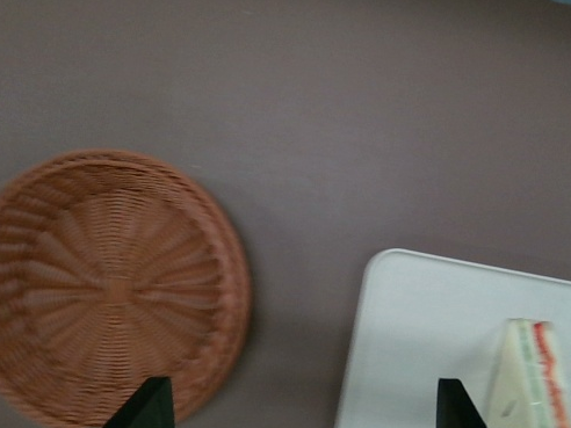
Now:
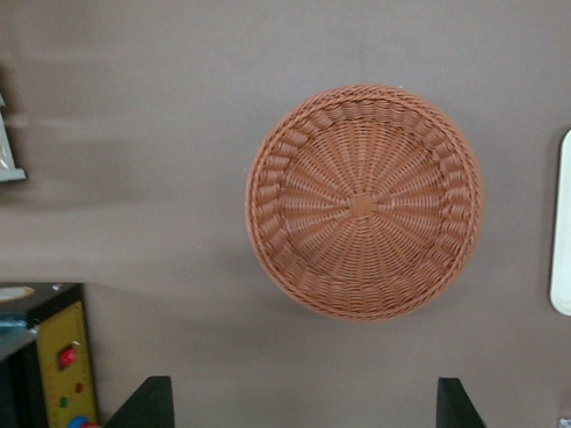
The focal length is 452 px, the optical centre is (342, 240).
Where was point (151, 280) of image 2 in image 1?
out of view
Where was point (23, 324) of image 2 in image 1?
out of view
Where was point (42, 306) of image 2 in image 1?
out of view
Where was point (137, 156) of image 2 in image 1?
out of view
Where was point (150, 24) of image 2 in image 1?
out of view
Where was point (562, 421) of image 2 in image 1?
out of view
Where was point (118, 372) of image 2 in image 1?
out of view
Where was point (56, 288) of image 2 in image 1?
out of view
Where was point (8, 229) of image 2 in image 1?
out of view
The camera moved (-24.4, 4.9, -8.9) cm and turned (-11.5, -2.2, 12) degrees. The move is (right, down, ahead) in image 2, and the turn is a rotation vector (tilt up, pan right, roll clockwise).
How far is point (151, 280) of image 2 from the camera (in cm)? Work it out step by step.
In image 1: out of view, so can't triangulate
Estimated depth ≈ 63.4 cm
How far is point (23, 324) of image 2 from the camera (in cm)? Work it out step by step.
In image 1: out of view, so can't triangulate
Estimated depth ≈ 52.8 cm
